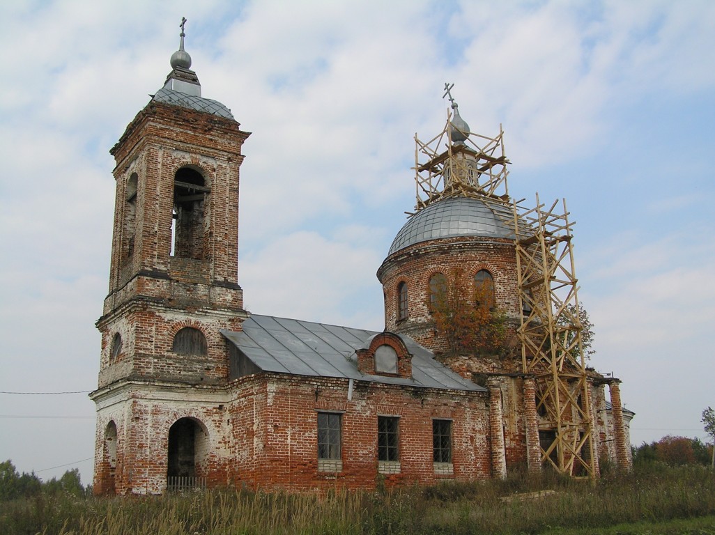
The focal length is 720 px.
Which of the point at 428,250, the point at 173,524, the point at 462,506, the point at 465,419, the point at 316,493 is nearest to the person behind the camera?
the point at 173,524

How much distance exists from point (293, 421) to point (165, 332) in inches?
142

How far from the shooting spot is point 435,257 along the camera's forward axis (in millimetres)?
22500

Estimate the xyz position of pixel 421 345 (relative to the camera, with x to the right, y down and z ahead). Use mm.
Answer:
(1945, 2370, 22016)

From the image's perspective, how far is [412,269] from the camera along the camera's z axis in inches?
906

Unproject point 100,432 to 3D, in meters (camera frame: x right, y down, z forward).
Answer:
(-5.95, 3.84, 16.73)

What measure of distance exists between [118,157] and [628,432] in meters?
16.7

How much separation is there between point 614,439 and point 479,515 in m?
10.8

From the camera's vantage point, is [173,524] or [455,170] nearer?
[173,524]

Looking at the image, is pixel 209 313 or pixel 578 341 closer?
pixel 209 313

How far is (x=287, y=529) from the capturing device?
981 centimetres

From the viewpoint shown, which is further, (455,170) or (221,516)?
(455,170)

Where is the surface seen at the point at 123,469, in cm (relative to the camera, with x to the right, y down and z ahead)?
(-484, 417, 1493)

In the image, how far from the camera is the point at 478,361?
64.1ft

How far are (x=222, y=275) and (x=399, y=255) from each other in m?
7.53

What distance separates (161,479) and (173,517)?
5785 millimetres

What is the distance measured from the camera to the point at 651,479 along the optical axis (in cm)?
1546

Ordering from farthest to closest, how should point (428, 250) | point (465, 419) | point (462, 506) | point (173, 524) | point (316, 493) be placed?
point (428, 250) > point (465, 419) > point (316, 493) > point (462, 506) > point (173, 524)

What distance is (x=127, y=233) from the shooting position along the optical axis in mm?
18094

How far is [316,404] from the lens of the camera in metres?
15.5

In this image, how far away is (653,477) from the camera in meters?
15.7

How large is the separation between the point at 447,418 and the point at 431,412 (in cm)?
54

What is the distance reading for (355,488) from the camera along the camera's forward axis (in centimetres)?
1545
